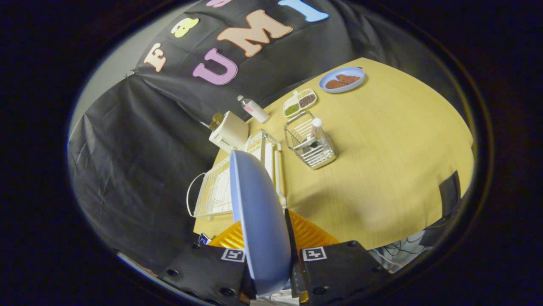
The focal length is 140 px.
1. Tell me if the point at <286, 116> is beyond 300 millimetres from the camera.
yes
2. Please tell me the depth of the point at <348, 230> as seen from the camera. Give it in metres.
0.188 metres
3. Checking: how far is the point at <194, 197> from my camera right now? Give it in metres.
0.778 metres
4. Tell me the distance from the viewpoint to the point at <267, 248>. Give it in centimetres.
6.3 centimetres
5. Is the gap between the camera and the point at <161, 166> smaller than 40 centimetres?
no
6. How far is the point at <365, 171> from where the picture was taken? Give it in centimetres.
22.9 centimetres
